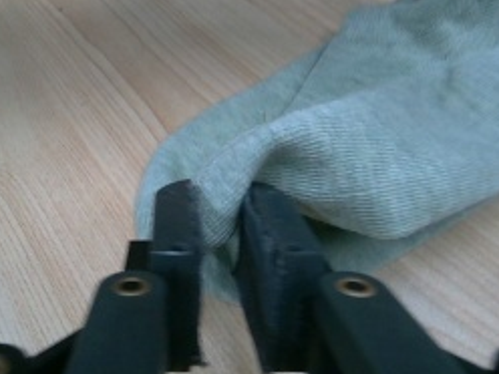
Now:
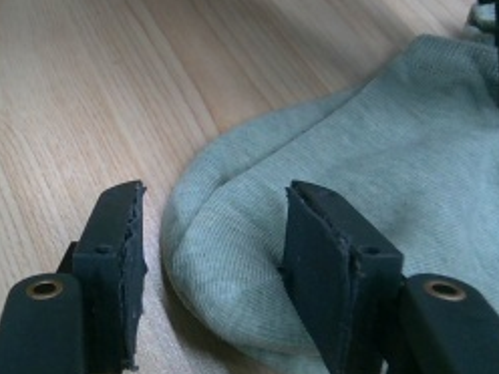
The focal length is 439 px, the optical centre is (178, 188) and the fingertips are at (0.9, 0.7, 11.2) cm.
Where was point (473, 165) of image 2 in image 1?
[412, 98]
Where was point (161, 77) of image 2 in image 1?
[120, 105]
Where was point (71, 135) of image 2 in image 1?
[55, 169]
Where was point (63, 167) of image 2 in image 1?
[52, 194]
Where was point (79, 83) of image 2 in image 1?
[57, 127]
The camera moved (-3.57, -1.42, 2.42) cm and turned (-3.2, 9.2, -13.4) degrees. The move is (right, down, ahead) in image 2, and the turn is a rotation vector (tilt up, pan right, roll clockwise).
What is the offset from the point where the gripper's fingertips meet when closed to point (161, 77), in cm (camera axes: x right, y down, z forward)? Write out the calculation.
In image 1: (120, 105)
Lens distortion: small
Corrected for the turn = (120, 105) rotated by (3.2, -9.2, 13.4) degrees = (71, 56)
Shift in x = 71 − 161 = -90 px
Pixels from centre = 71 − 178 = -107 px
Depth = (focal length × move right − pixels from centre × move ahead) ÷ shift = (439 × (-3.57) − (-107) × 2.42) ÷ (-90) = (-1567.23 − (-258.94)) ÷ (-90) = -1308.29 ÷ (-90) = 14.5 cm
Right of the camera = (x − centre x) × depth ÷ focal length = (161 − 178) × 14.5 ÷ 439 = -0.6 cm
Down from the camera = (y − centre y) × depth ÷ focal length = (77 − 188) × 14.5 ÷ 439 = -3.7 cm
From the fingertips = (right, down, depth) − fingertips = (-0.6, -3.7, 14.5) − (0.9, 0.7, 11.2) = (-1.5, -4.4, 3.3) cm
Between the fingers? no
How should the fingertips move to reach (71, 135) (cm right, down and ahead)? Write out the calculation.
In image 1: (55, 169)
Lens distortion: small
Corrected for the turn = (55, 169) rotated by (3.2, -9.2, 13.4) degrees = (-14, 104)
Shift in x = -14 − 71 = -85 px
Pixels from centre = -14 − 178 = -192 px
Depth = (focal length × move right − pixels from centre × move ahead) ÷ shift = (439 × (-3.57) − (-192) × 2.42) ÷ (-85) = (-1567.23 − (-464.64)) ÷ (-85) = -1102.59 ÷ (-85) = 13.0 cm
Right of the camera = (x − centre x) × depth ÷ focal length = (71 − 178) × 13.0 ÷ 439 = -3.2 cm
Down from the camera = (y − centre y) × depth ÷ focal length = (135 − 188) × 13.0 ÷ 439 = -1.6 cm
From the fingertips = (right, down, depth) − fingertips = (-3.2, -1.6, 13.0) − (0.9, 0.7, 11.2) = (-4.1, -2.3, 1.8) cm
Between the fingers? no
